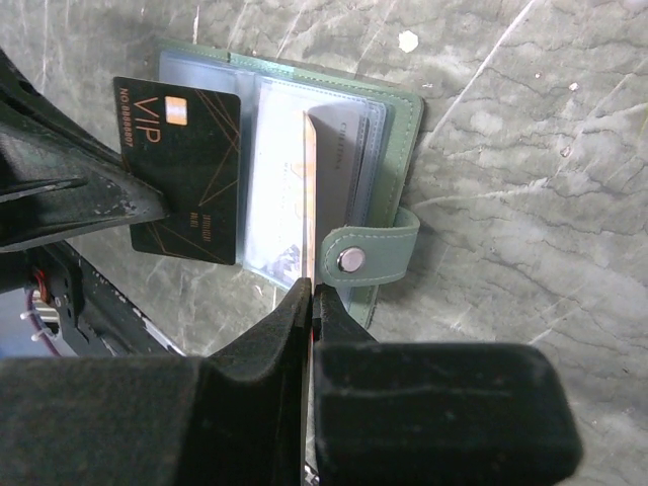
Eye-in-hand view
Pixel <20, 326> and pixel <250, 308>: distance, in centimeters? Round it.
Approx. 49 cm.
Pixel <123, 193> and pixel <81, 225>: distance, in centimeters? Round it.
Approx. 3 cm.
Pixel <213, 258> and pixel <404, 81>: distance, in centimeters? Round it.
Approx. 13 cm.
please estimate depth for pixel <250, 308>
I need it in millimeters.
Approx. 226 mm.
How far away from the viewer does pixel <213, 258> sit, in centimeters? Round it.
Approx. 20 cm.
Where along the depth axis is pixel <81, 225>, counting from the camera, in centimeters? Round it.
Approx. 18 cm.
